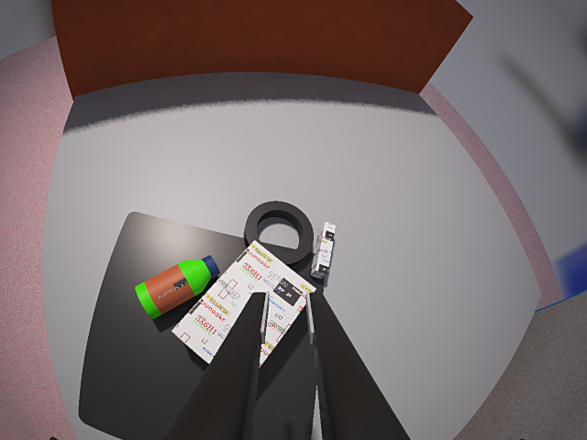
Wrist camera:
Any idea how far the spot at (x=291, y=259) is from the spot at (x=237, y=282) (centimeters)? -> 10.7 centimeters
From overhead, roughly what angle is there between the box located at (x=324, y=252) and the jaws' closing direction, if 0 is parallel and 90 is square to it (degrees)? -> 76 degrees
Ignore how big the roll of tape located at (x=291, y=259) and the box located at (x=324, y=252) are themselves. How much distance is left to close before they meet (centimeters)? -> 1.3 centimeters
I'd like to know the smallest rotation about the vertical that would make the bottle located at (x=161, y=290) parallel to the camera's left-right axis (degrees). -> 37 degrees
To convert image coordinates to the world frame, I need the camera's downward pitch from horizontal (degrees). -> 57 degrees
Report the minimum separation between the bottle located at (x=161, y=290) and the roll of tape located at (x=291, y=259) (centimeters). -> 6.0 centimeters
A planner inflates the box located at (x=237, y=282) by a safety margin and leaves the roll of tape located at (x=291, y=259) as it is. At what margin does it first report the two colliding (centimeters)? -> 0.5 centimeters
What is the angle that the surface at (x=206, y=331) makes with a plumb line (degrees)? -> 90 degrees
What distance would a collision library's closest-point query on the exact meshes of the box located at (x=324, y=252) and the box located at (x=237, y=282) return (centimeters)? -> 4.2 centimeters
